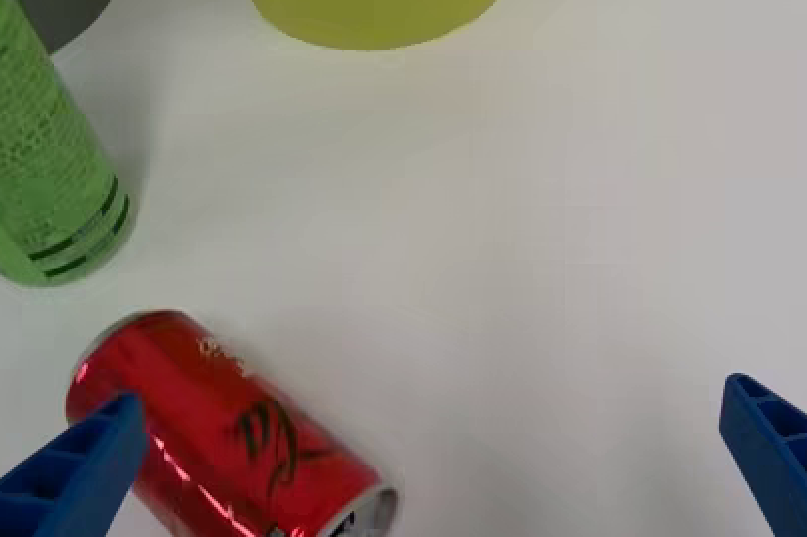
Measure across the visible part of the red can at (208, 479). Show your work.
Physical span ≈ 5.0 cm
Edge pixels: (164, 524), (288, 400)
Span in the image = √((288 − 164)² + (524 − 400)²) = 175 px
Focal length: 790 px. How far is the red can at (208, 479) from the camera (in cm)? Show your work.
Depth = focal length × physical span / span in the image = 790 × 5.0 / 175 = 22.6 cm
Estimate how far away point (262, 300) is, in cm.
31.9
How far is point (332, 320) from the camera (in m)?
0.311
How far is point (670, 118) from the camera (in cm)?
36.6
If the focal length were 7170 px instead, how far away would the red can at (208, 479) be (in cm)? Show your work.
Depth = focal length × physical span / span in the image = 7170 × 5.0 / 175 = 204.9 cm
